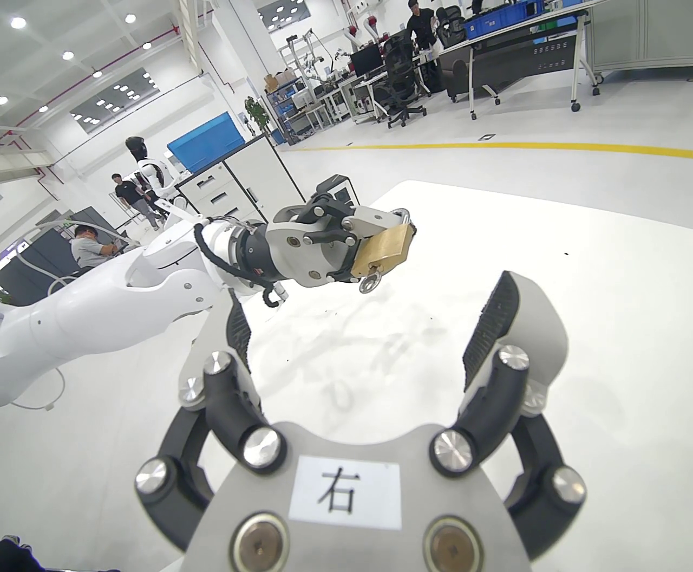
<question>Need depth of the lock at column 381, row 250 from the camera. A rough figure will do.</question>
<answer>Around 19 centimetres</answer>
<question>Need depth of the spot at column 386, row 131 from the camera. A rough figure will do.</question>
<answer>Around 411 centimetres</answer>
<question>Need depth of the key at column 371, row 283 from the camera. A rough figure will do.</question>
<answer>Around 21 centimetres</answer>
<question>Need depth of the spot at column 496, row 381 from the camera. A rough figure will do.</question>
<answer>Around 7 centimetres</answer>
